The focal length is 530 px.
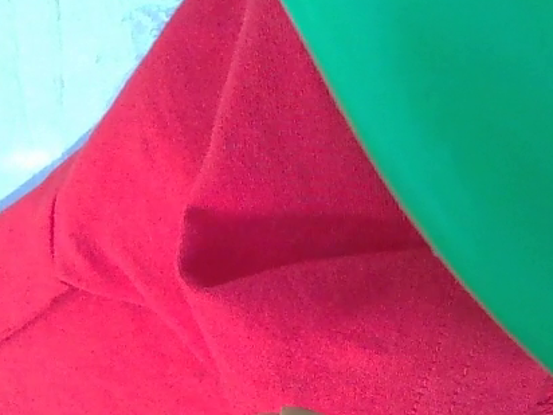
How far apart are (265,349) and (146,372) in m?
0.099

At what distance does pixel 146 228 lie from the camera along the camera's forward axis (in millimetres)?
164

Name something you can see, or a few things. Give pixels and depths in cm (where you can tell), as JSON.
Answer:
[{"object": "basket wall", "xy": [497, 129]}, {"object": "red cloth", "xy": [257, 275], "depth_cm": 11.5}]

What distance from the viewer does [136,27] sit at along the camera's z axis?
17.7 cm

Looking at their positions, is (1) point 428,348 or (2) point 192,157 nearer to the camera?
(1) point 428,348

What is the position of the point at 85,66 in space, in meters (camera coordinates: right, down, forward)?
(-0.069, -0.050, 0.193)

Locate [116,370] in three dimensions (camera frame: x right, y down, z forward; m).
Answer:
(-0.064, 0.065, 0.207)

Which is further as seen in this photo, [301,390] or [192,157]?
[192,157]

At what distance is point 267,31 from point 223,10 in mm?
27

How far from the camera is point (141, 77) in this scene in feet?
0.497

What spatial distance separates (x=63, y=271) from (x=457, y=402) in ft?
0.473

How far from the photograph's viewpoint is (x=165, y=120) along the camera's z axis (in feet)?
0.487

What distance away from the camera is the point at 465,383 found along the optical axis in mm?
107

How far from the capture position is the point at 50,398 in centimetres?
23.7

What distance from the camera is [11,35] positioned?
0.703ft

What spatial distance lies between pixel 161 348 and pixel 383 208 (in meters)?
0.109

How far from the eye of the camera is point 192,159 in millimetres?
147
